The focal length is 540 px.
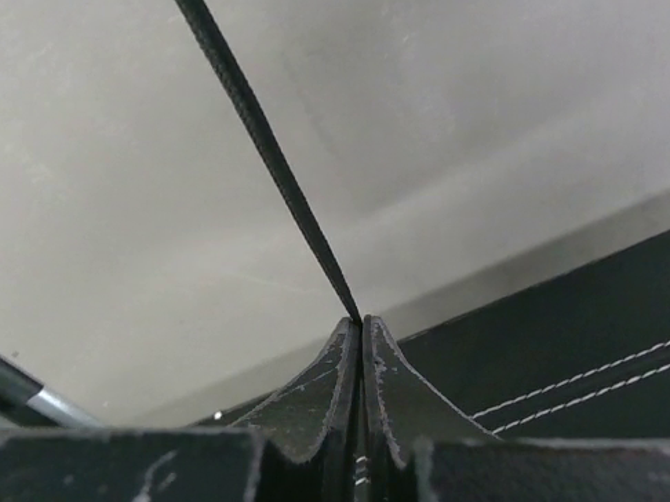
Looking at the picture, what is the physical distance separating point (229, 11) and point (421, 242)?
93 mm

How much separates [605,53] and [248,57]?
10.1 centimetres

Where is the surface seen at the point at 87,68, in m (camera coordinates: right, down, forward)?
(-0.064, -0.048, 0.145)

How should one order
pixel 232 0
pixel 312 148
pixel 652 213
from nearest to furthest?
pixel 232 0 → pixel 312 148 → pixel 652 213

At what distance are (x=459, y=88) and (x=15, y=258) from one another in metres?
0.149

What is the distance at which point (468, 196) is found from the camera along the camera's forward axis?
0.578 feet

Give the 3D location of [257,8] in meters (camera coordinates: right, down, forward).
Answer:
(-0.020, -0.061, 0.139)

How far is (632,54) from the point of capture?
0.150 metres

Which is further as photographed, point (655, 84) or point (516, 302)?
point (516, 302)

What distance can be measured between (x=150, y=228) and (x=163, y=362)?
63 mm

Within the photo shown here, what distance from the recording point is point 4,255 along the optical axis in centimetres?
17.9

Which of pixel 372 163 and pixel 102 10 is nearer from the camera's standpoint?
pixel 102 10

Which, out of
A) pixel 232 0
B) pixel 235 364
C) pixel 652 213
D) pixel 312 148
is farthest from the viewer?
pixel 235 364

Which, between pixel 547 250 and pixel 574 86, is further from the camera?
pixel 547 250

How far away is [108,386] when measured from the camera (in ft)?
0.720

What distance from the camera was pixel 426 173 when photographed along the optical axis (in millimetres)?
170

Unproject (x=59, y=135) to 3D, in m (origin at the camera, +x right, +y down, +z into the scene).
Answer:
(-0.077, -0.032, 0.156)

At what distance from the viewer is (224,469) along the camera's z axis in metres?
0.034

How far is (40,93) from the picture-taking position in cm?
14.9

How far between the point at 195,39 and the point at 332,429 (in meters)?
0.109

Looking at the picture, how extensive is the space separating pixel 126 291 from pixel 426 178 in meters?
0.109

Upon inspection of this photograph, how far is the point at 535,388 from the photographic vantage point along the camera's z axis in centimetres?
17.1

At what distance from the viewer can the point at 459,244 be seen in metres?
0.188
